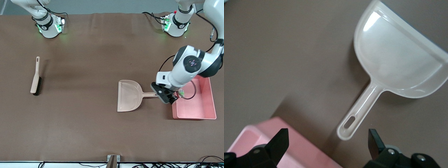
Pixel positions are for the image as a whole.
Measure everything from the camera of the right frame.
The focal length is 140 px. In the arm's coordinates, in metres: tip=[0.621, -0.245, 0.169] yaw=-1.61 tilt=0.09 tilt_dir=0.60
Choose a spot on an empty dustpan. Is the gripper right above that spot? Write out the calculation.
Empty dustpan: at (398, 59)
Where the gripper would land: (336, 109)
Offset right in the image ~ 0.149 m
Offset up in the image ~ 0.118 m
Image right, in the arm's axes = (cos(yaw), sin(yaw)) = (cos(-1.61), sin(-1.61)) = (-0.039, -0.999)
Image up, in the arm's axes = (-sin(yaw), cos(yaw)) = (0.999, -0.039)
Move = offset right * image right + offset up * image up = 0.149 * (-0.039, -0.999) + 0.118 * (0.999, -0.039) = (0.112, -0.153) m
Target = tip + move = (0.621, -0.245) + (0.112, -0.153) = (0.733, -0.398) m
Distance to move = sqrt(0.112**2 + (-0.153)**2) = 0.190 m
Lined up (within 0.02 m)? 0.190 >= 0.02, so no
